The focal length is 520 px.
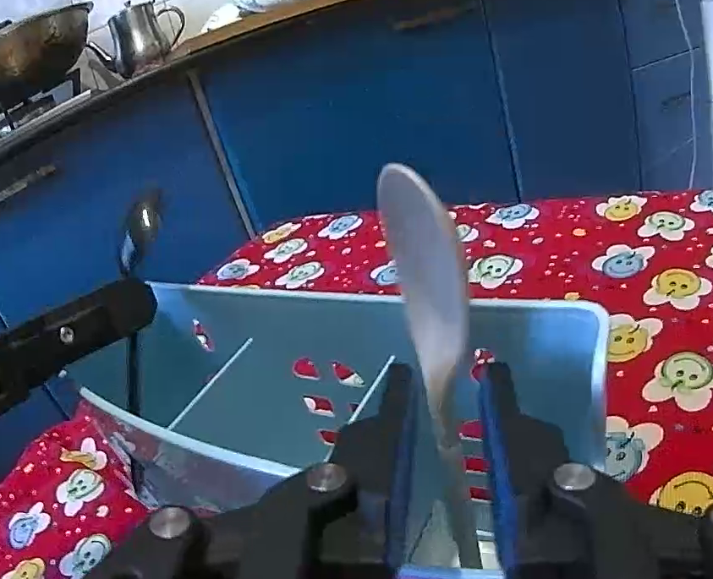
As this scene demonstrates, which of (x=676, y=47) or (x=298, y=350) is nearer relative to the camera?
(x=298, y=350)

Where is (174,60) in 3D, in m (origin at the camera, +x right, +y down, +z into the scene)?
(-0.234, -0.273, 0.570)

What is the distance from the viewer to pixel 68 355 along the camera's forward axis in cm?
14.4

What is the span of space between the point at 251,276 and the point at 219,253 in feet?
0.91

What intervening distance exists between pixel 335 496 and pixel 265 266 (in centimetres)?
39.2

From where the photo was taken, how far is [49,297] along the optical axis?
61.0cm

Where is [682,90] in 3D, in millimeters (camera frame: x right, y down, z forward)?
(802, -495, 1036)

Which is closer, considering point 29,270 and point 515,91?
point 29,270

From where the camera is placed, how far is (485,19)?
747mm

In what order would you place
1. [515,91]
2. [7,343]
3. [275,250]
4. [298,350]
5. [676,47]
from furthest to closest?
[676,47] > [515,91] > [275,250] > [298,350] > [7,343]

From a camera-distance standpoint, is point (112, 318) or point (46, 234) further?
point (46, 234)

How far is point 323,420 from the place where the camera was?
204 mm

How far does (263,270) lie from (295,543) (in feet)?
1.29

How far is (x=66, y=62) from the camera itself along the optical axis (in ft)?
2.33

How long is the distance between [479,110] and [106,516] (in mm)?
777

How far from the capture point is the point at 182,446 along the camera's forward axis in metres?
0.12

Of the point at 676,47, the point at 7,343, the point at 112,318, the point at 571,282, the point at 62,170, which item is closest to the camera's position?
the point at 7,343

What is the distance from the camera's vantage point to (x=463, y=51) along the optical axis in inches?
29.56

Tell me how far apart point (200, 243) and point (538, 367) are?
614mm

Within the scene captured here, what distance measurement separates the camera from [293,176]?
2.322ft

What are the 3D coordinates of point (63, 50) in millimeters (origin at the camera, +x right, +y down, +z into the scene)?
(-493, -364, 677)

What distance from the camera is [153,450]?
0.14 metres

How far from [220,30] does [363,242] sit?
14.05 inches
